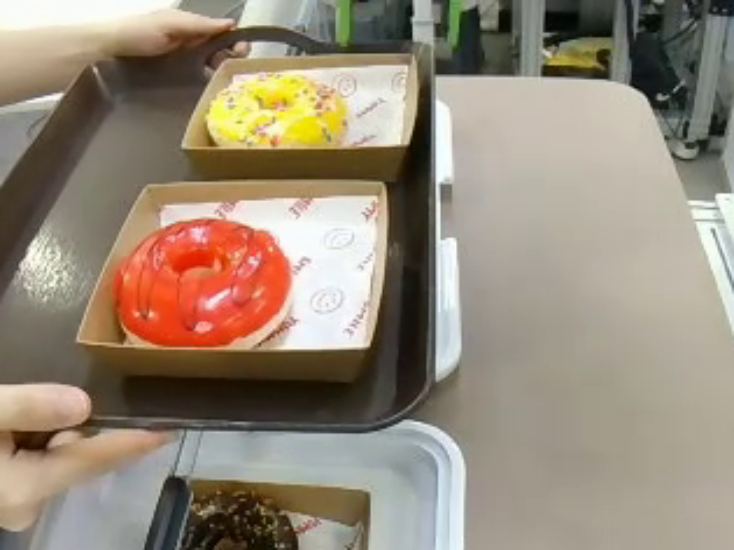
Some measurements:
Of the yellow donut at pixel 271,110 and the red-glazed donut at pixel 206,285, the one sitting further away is the yellow donut.
